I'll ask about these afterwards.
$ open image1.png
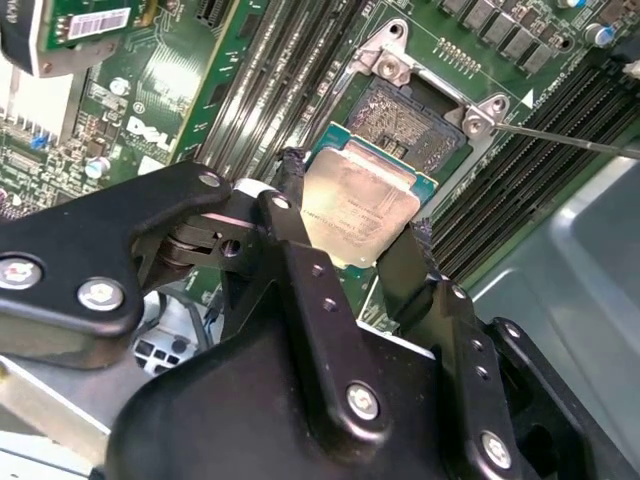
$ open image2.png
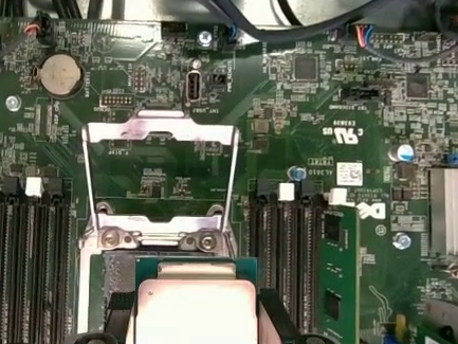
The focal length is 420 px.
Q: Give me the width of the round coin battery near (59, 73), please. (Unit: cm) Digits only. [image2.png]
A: 2
